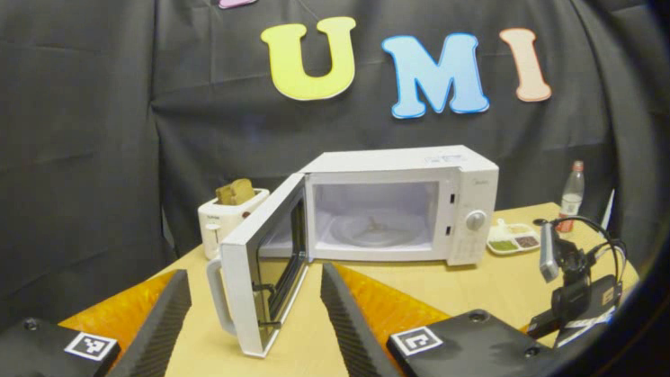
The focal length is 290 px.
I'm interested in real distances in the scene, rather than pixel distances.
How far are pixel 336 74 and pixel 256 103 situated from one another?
315 mm

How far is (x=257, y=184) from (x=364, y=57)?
657 mm

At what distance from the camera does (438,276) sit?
61.4 cm

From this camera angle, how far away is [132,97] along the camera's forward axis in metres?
0.834

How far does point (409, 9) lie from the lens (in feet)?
2.778

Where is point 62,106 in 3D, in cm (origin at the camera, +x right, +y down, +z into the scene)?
(-82.0, -25.8, 54.8)

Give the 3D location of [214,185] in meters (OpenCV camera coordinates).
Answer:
(-0.474, -0.004, 1.070)

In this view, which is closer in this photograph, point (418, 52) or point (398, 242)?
point (398, 242)

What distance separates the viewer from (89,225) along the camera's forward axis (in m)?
0.678

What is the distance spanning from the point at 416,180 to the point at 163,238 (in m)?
1.000

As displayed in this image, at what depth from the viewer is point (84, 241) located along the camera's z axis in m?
0.657

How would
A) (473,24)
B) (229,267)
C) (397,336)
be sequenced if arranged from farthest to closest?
1. (473,24)
2. (229,267)
3. (397,336)

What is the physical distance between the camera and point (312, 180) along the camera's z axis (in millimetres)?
620

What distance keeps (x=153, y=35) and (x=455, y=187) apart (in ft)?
4.329

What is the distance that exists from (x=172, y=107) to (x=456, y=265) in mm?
1148

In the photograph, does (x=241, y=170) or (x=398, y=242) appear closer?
(x=398, y=242)

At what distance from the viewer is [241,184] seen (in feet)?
2.502

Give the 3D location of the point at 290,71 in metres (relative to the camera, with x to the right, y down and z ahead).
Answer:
(-0.144, -0.467, 0.931)

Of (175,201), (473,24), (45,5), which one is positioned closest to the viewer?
(45,5)

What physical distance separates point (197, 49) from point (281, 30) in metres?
0.369

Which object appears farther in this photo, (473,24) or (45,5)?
(473,24)

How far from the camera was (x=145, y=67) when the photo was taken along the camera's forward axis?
0.877m

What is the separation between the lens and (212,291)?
13.36 inches
